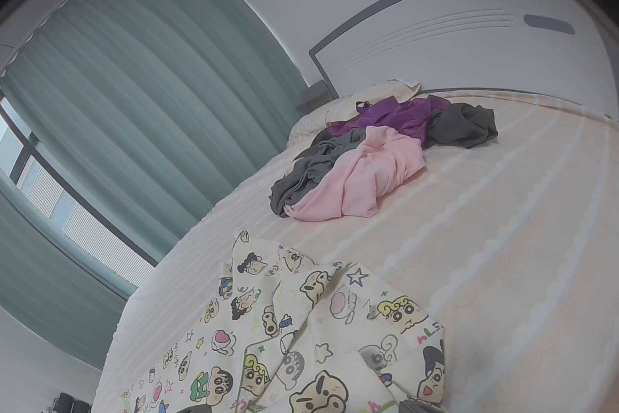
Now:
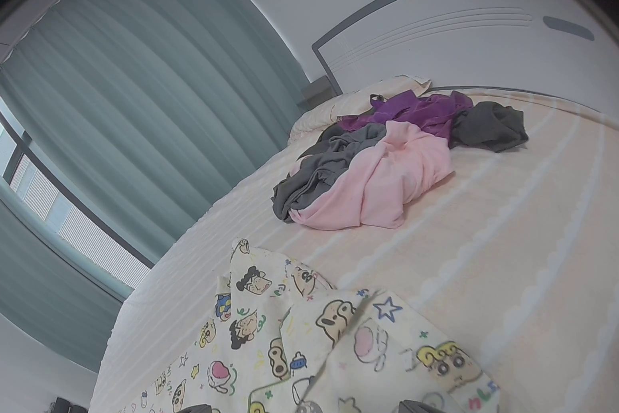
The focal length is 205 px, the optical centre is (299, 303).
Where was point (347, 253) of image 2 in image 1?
[329, 239]
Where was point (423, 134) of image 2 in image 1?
[399, 136]
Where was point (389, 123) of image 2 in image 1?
[368, 128]
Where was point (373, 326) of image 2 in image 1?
[345, 290]
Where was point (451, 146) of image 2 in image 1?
[427, 145]
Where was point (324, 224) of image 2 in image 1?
[312, 217]
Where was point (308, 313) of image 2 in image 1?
[294, 283]
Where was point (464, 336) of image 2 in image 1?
[416, 293]
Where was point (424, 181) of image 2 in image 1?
[396, 176]
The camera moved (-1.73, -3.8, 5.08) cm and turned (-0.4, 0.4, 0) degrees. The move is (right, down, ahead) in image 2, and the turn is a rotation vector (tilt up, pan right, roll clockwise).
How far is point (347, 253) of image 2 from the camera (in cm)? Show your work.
Match in image 1: (329, 239)
Lens distortion: small
Without the rotation = (329, 239) rotated by (0.4, -0.4, 0) degrees = (328, 237)
Parallax in x = 328 - 347 = -19 px
Pixels from centre = 328 - 299 = 29 px
Depth = (focal length * move right - pixels from centre * move ahead) / parallax = (205 * (-1.73) - 29 * 5.08) / (-19) = (-354.65 - 147.32) / (-19) = -501.97 / (-19) = 26.4 cm
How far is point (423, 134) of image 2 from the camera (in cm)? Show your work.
Match in image 1: (399, 136)
Lens distortion: too large to triangulate
Depth ~ 24.0 cm
